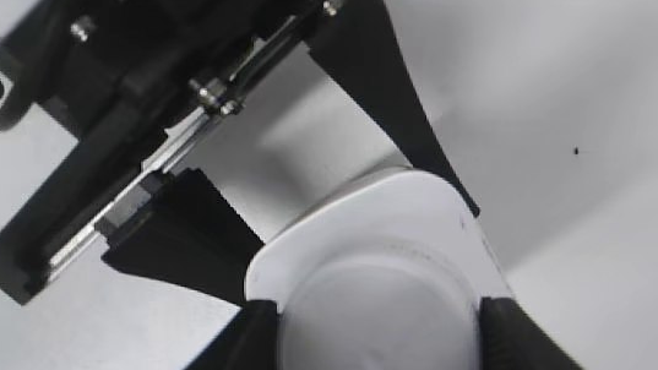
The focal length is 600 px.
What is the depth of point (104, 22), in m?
0.127
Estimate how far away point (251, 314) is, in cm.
10.8
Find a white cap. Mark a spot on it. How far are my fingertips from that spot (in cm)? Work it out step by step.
Where the fingertips would meet: at (380, 346), depth ≈ 12.1 cm
White cap: at (378, 358), depth ≈ 10.5 cm
Ahead = object depth − fingertip depth = 10.5 − 12.1 = -1.6 cm
Right of the fingertips ≈ 0.0 cm
Down from the fingertips ≈ -0.1 cm
Total distance = √(ahead² + right² + down²) = √((-1.6)² + 0.0² + (-0.1)²) = 1.6 cm
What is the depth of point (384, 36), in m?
0.153
